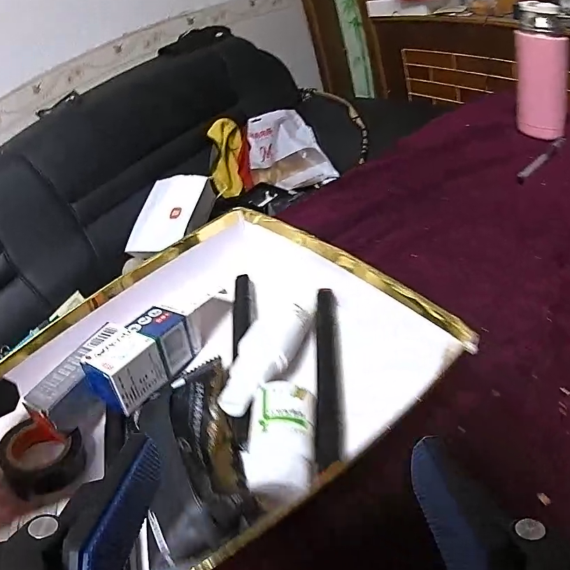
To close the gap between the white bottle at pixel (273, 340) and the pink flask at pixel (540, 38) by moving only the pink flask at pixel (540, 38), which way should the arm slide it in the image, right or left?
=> left
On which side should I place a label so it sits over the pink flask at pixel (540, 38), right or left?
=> right
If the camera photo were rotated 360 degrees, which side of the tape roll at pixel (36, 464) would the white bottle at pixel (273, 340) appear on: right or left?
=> right
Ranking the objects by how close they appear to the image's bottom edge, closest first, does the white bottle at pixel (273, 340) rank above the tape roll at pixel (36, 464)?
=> no
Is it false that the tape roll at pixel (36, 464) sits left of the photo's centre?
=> no
